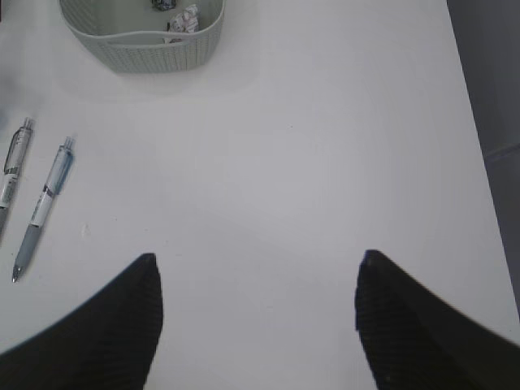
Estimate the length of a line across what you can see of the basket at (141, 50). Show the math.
True span: about 13.1 cm
Edges: (75, 36), (219, 36)
Span in the image = 219 - 75 = 144 px
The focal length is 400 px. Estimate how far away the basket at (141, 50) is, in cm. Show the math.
Distance = focal length * true span / span in the image = 400 * 13.1 / 144 = 36.4 cm
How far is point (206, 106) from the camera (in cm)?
45.2
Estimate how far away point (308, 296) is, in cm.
41.8
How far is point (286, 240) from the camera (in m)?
0.428
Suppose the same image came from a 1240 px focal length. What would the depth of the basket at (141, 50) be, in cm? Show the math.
Distance = focal length * true span / span in the image = 1240 * 13.1 / 144 = 112.8 cm
